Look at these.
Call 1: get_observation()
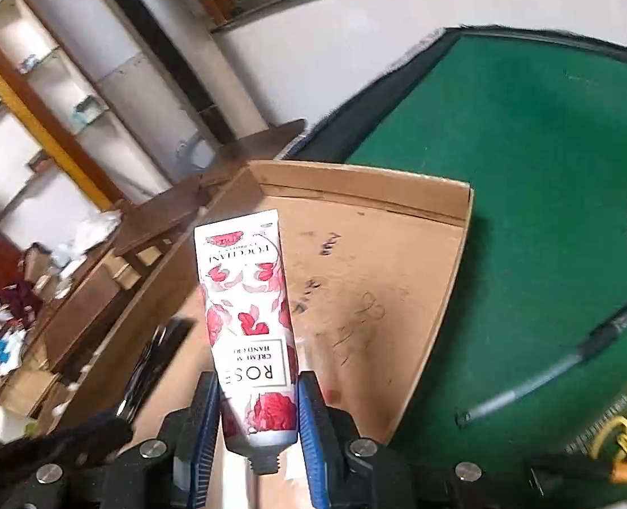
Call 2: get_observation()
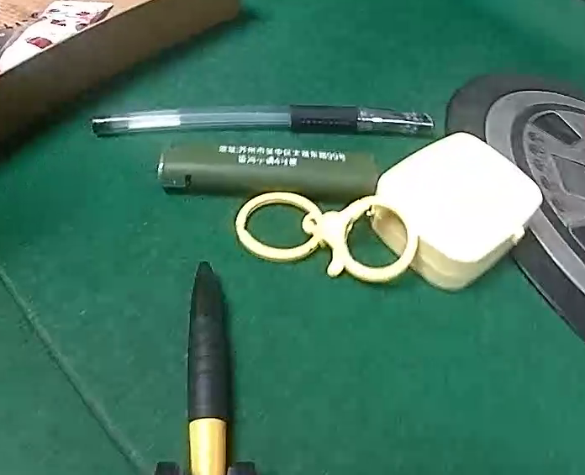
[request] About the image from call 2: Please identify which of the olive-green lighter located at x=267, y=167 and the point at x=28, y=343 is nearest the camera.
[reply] the point at x=28, y=343
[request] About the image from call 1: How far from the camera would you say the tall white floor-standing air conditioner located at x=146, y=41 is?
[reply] roughly 135 cm
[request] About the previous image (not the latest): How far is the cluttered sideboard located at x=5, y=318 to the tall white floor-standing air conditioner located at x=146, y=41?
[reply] roughly 166 cm
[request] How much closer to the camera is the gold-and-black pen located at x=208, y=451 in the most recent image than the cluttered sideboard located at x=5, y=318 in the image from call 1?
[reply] 120 cm
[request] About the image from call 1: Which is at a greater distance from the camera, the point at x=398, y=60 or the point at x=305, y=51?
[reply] the point at x=305, y=51
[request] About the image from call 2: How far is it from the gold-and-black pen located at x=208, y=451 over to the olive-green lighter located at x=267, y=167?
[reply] roughly 10 cm
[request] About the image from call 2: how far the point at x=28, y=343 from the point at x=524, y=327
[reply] roughly 16 cm
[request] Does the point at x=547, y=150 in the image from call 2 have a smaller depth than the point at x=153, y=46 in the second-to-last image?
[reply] yes
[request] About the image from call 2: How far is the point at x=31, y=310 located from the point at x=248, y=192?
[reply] roughly 9 cm
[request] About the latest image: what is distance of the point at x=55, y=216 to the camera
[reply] roughly 17 cm
